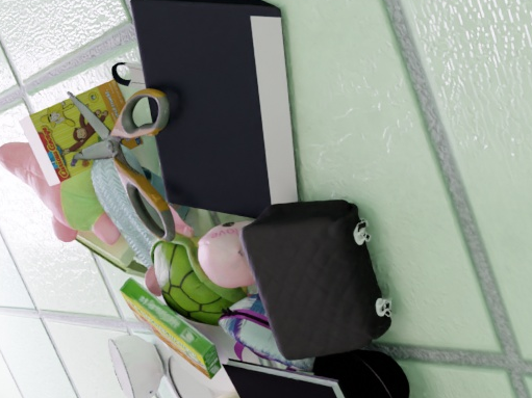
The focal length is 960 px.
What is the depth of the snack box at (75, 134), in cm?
119.8
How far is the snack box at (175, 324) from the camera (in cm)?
119.4
